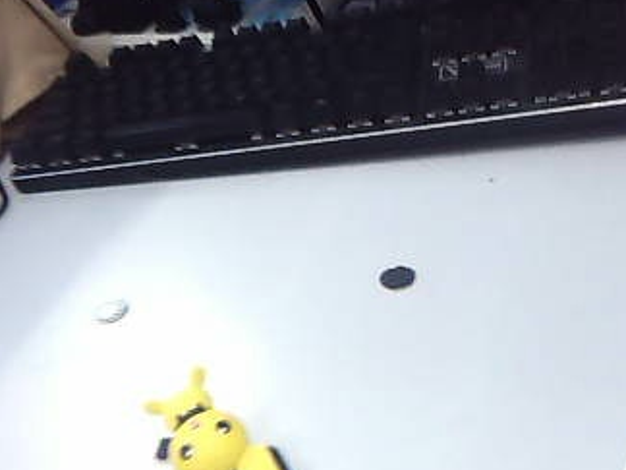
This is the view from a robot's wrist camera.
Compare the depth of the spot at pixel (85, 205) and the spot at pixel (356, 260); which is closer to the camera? the spot at pixel (356, 260)
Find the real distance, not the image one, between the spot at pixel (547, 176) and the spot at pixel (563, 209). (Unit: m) 0.033 m
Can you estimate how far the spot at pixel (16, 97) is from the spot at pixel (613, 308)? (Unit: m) 0.457 m
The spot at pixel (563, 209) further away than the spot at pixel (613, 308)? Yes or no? yes
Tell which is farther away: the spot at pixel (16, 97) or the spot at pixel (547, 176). the spot at pixel (16, 97)
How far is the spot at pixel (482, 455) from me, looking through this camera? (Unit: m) 0.361 m
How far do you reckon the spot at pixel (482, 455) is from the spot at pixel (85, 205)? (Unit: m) 0.335 m
